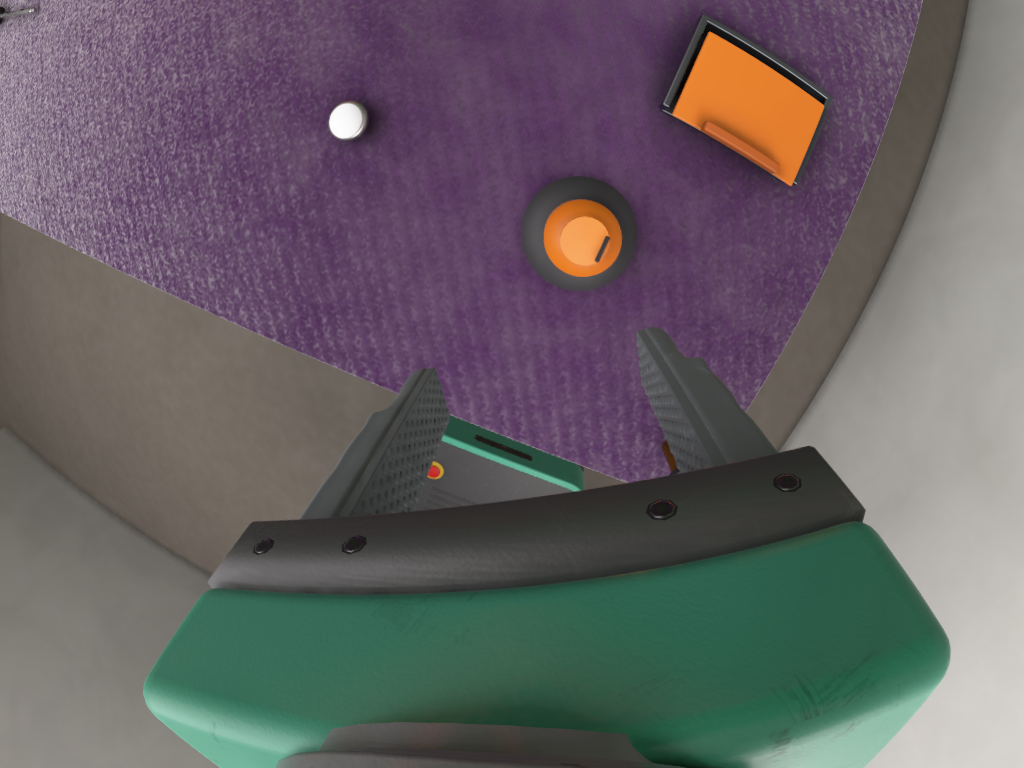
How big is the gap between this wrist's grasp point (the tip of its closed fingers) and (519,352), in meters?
0.184

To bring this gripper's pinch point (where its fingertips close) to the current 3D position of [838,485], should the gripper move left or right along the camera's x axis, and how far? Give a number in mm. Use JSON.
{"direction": "right", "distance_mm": 39}

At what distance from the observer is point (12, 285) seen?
118.6cm

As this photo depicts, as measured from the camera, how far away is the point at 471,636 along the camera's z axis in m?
0.051

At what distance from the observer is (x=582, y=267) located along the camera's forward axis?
0.969ft

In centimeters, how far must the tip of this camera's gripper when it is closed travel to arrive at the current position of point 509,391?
19.8

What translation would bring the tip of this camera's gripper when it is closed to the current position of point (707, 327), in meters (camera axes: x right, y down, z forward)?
(0.145, -0.042, 0.163)

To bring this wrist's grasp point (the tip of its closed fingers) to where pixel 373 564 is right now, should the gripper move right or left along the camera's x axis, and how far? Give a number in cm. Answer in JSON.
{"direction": "left", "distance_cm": 3.3}

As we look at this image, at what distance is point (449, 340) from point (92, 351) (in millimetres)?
1807

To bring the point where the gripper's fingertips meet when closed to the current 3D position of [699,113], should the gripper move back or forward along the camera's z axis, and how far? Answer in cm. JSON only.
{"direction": "forward", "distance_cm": 7.0}

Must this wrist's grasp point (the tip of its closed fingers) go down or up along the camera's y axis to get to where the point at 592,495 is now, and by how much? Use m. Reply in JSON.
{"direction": "down", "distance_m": 0.021}

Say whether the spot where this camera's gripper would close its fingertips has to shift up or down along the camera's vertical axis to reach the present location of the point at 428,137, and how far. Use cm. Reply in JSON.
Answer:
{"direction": "up", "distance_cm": 17.7}

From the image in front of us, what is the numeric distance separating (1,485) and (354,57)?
2770 mm

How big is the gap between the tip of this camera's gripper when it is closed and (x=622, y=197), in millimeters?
194

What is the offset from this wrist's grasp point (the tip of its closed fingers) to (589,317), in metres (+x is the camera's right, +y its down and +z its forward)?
(0.049, -0.048, 0.167)

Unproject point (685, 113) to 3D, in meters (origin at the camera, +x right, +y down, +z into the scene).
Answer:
(0.114, -0.178, 0.257)

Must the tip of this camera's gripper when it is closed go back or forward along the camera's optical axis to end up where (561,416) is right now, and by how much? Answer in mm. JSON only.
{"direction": "forward", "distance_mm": 203}

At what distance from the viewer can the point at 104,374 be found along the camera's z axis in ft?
4.308

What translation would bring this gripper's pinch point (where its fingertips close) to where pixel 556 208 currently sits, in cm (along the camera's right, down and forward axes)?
(1.9, -11.6, 11.7)

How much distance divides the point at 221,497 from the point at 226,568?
1791 mm
